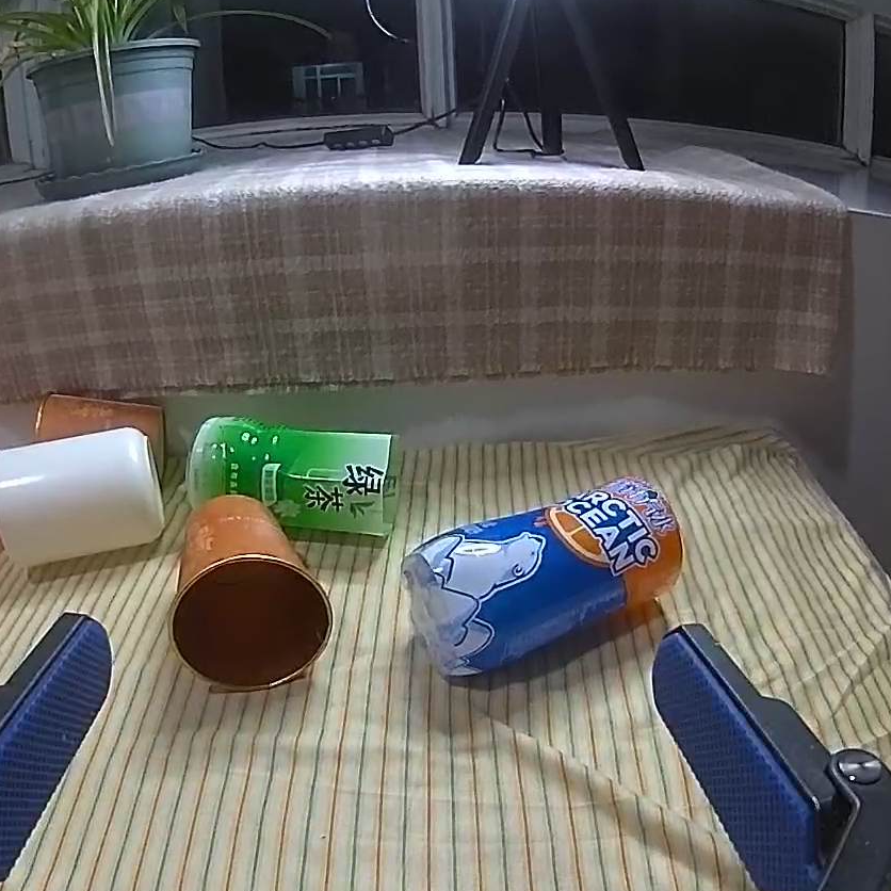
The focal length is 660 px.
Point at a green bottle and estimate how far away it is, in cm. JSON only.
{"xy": [314, 479], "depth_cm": 35.6}
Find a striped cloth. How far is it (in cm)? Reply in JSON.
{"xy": [373, 863], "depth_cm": 20.7}
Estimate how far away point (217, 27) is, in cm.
100.6
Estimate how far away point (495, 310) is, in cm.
40.9
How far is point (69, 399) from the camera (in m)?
0.418
